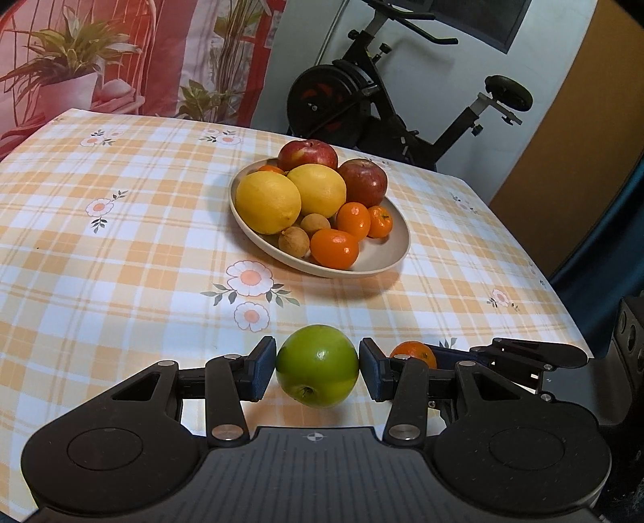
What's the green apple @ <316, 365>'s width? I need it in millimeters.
41 mm.
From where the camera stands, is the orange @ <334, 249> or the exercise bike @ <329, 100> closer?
The orange.
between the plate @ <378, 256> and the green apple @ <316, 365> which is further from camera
The plate.
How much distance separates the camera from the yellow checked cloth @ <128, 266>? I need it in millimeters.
212 mm.
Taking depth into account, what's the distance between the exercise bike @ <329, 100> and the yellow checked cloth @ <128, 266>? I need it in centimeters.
132.7 cm.
